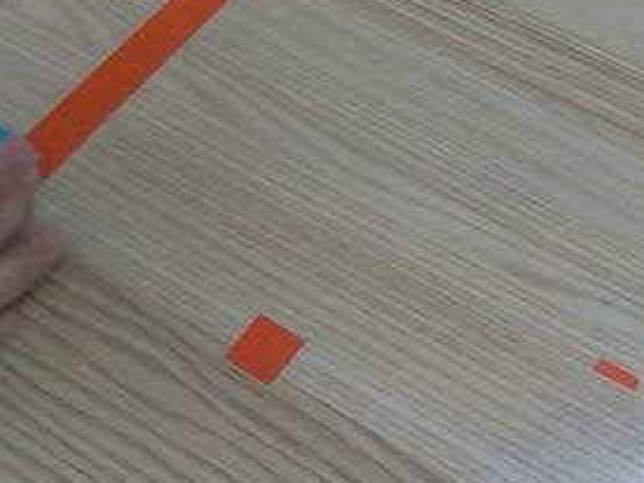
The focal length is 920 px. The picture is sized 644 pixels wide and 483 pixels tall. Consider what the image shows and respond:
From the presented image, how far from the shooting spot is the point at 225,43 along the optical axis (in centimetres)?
37.8

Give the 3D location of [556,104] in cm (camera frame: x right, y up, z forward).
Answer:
(9.6, 5.6, 36.6)

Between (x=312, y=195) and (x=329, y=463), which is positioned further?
(x=312, y=195)

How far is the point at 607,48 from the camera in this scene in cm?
38.2

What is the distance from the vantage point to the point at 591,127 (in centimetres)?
35.9

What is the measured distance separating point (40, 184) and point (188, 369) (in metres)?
0.092

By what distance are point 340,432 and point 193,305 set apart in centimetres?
6.6

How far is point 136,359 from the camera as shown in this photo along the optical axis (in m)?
0.307

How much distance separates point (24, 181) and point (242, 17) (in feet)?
0.423

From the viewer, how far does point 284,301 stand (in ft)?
1.045

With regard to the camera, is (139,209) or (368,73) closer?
(139,209)

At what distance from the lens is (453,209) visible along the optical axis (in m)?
0.339

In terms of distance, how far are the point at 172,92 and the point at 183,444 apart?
14.1 cm

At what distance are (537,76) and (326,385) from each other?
0.161m

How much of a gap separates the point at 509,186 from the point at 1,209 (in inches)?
6.97

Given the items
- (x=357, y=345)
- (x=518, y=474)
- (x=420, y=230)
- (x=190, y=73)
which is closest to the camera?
(x=518, y=474)

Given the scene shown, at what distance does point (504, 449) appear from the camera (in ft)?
0.960

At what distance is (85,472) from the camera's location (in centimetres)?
28.8

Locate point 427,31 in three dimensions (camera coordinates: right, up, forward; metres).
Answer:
(0.045, 0.089, 0.384)

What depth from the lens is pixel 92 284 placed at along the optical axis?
321mm

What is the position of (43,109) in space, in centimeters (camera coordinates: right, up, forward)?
(-10.5, 5.1, 35.8)

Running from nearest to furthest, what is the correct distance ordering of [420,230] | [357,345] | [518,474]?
[518,474] → [357,345] → [420,230]

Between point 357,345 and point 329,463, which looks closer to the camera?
point 329,463
